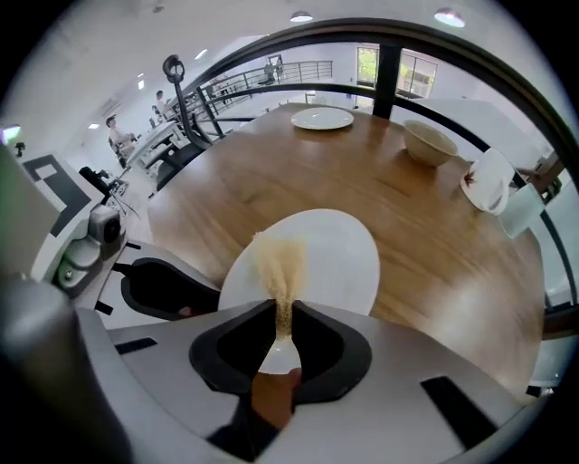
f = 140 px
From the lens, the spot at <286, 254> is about 0.123 meters away.
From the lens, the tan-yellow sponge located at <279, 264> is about 0.119 meters away.
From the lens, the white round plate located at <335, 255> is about 0.128 meters away.
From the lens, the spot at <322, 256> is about 0.131 meters away.
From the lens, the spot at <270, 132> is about 0.286 meters away.
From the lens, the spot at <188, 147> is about 0.764 meters away.
